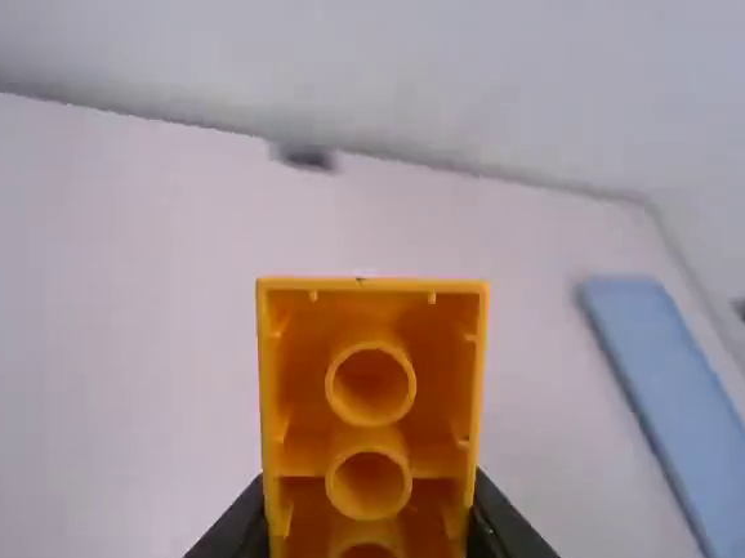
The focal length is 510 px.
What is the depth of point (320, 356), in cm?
7.4
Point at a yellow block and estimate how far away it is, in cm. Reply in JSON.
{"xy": [369, 503], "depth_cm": 7.3}
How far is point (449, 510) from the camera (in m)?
0.08
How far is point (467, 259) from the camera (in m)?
0.55
